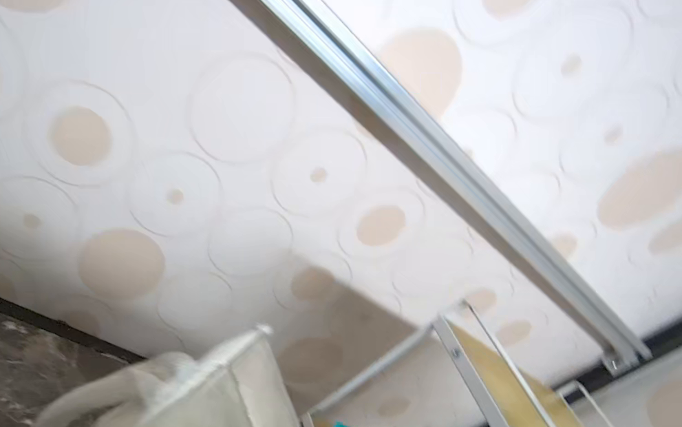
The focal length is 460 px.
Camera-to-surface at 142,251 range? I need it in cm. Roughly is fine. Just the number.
50
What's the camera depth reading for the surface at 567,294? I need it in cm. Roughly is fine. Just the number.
70
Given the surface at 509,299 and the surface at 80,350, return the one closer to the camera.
surface at 80,350
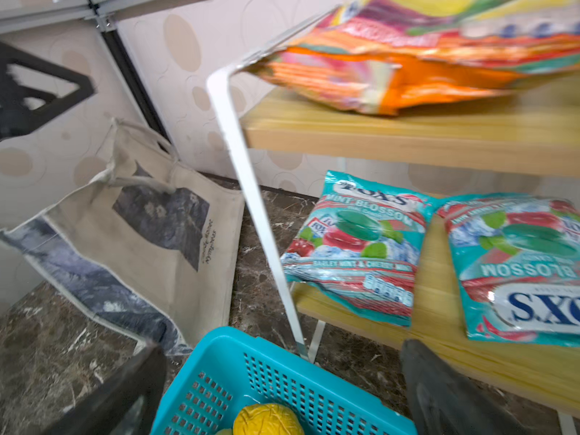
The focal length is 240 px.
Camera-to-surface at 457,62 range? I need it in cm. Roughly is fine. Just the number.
8
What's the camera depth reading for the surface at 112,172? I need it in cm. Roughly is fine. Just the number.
33
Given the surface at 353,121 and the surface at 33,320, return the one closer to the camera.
surface at 353,121
